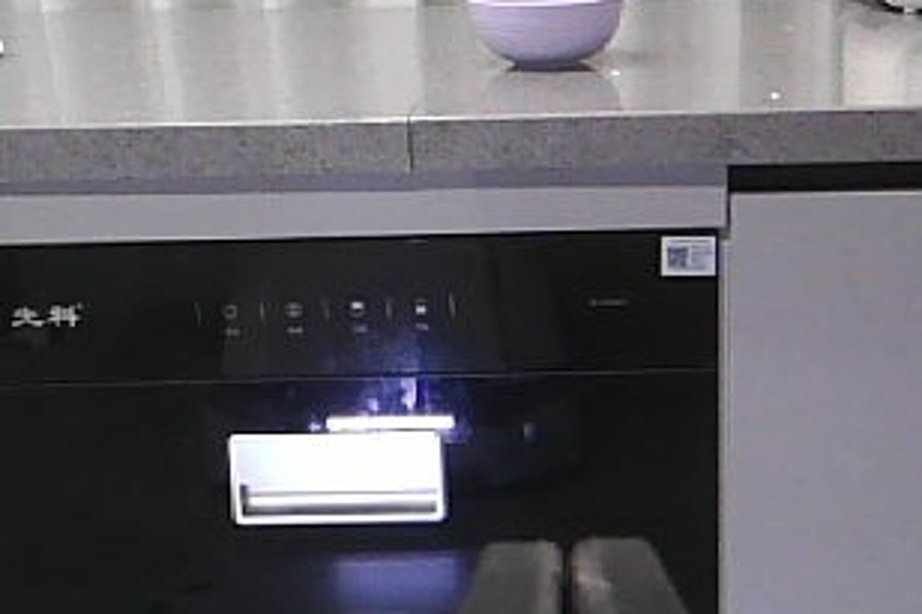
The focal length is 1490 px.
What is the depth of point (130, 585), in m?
1.180
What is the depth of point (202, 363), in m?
1.124
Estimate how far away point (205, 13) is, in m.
1.625
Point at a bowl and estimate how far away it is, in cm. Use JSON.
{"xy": [543, 25], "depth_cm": 122.7}
